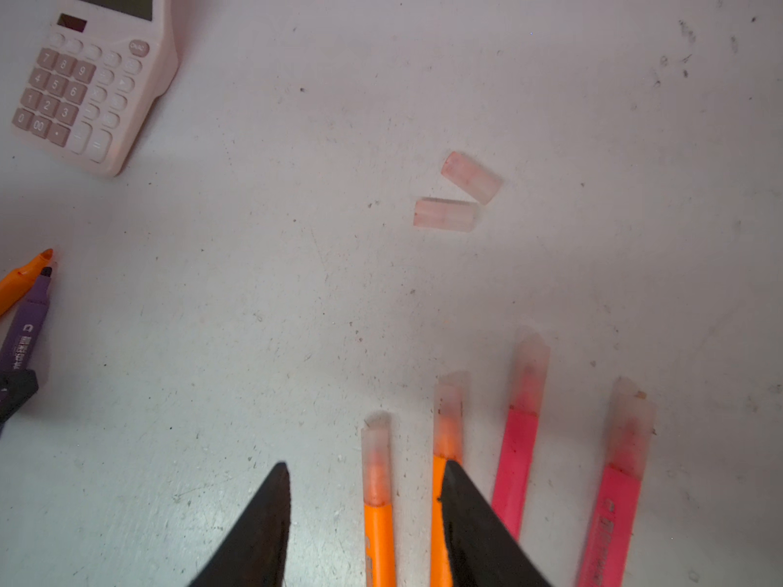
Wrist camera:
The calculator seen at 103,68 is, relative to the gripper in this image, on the left.
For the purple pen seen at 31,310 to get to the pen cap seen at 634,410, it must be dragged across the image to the right.
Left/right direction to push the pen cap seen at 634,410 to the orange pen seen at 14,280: left.
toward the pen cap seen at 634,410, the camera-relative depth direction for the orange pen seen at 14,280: closer
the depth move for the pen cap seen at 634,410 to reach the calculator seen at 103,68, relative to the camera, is farther
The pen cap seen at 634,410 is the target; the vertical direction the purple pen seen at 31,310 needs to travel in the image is down.
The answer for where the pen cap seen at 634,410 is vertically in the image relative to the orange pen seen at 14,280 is down.
